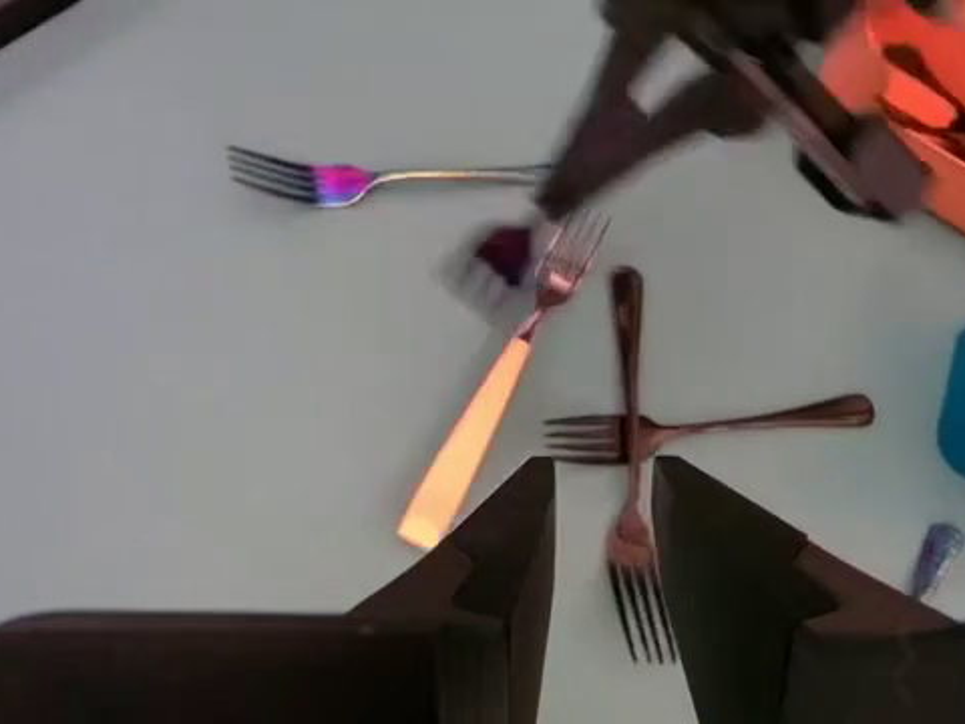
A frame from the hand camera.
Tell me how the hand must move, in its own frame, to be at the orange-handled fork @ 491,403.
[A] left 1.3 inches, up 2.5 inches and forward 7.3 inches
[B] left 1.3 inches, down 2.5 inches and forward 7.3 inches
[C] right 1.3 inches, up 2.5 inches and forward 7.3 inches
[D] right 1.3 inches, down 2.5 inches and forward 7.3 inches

[B]

